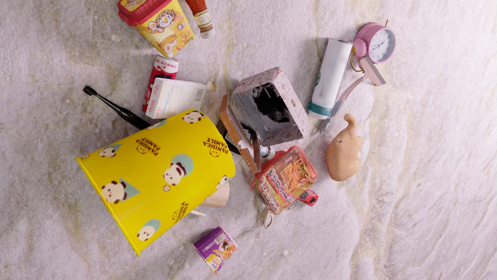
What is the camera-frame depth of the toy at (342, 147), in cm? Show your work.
Edge pixels: (347, 113), (341, 181)
True size across the line of sight: about 21.2 cm
Apparent size = sqrt((347 - 341)^2 + (181 - 113)^2) = 68 px
Focal length: about 360 px
Depth = focal length * true size / apparent size = 360 * 21.2 / 68 = 112.2 cm
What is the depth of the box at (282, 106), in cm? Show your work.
Edge pixels: (272, 83), (284, 127)
True size across the line of sight: about 12.5 cm
Apparent size = sqrt((284 - 272)^2 + (127 - 83)^2) = 46 px
Depth = focal length * true size / apparent size = 360 * 12.5 / 46 = 97.8 cm
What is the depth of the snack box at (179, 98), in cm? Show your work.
Edge pixels: (149, 98), (203, 98)
True size across the line of sight: about 12.1 cm
Apparent size = 203 - 149 = 54 px
Depth = focal length * true size / apparent size = 360 * 12.1 / 54 = 80.7 cm
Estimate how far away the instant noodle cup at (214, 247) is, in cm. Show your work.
Edge pixels: (193, 243), (217, 273)
True size across the line of sight: about 11.2 cm
Apparent size = sqrt((217 - 193)^2 + (273 - 243)^2) = 38 px
Depth = focal length * true size / apparent size = 360 * 11.2 / 38 = 106.1 cm
